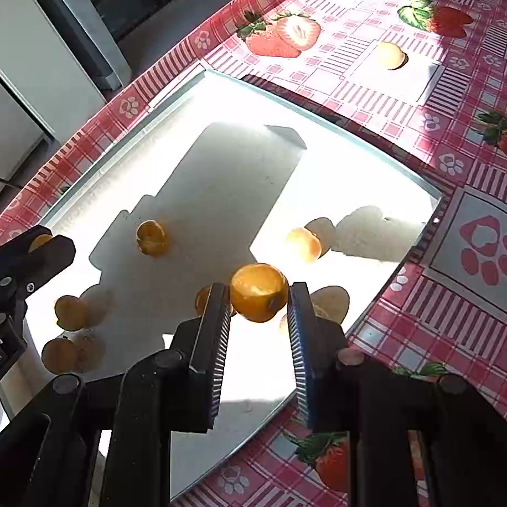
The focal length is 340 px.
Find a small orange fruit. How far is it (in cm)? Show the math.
Location: (260, 290)
Endpoints: (229, 293), (288, 293)
Apparent size = 288 - 229 = 59 px
Actual size: about 2.0 cm
Distance = focal length * actual size / apparent size = 340 * 2.0 / 59 = 11.5 cm
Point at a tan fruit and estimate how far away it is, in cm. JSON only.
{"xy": [60, 353], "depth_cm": 17.8}
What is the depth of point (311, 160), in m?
0.227
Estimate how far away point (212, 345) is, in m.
0.085
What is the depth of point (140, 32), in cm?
155.9
